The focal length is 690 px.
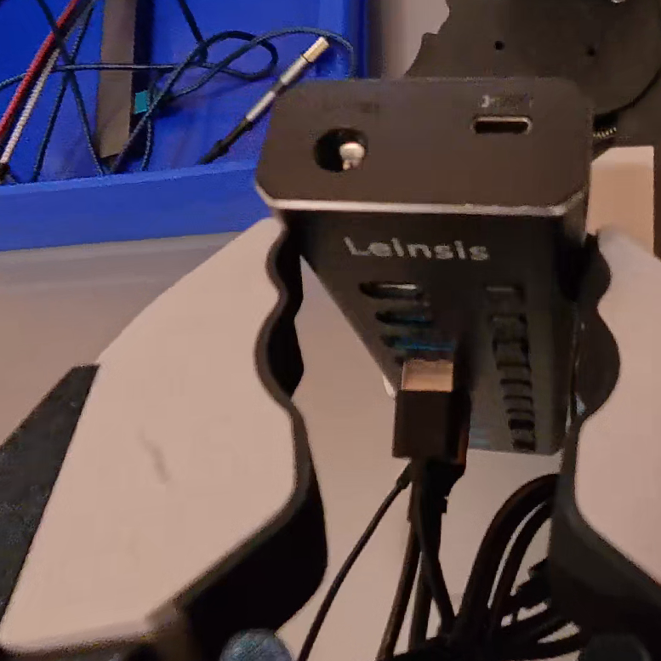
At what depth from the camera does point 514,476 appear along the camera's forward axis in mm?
305

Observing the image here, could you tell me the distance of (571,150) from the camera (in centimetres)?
9.4

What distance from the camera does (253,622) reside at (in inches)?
2.91

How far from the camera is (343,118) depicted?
0.108 metres

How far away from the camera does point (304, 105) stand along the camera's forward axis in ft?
0.364
